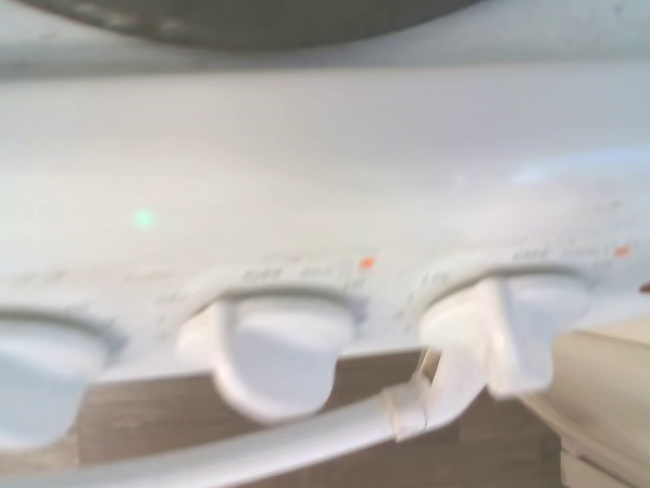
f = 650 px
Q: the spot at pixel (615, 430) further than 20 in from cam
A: yes
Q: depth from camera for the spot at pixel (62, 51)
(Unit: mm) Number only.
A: 137
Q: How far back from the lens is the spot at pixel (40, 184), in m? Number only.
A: 0.128
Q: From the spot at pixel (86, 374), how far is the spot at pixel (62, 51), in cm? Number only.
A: 9.0
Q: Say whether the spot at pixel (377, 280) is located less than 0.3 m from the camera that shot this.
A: yes
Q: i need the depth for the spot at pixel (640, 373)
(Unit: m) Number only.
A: 0.395
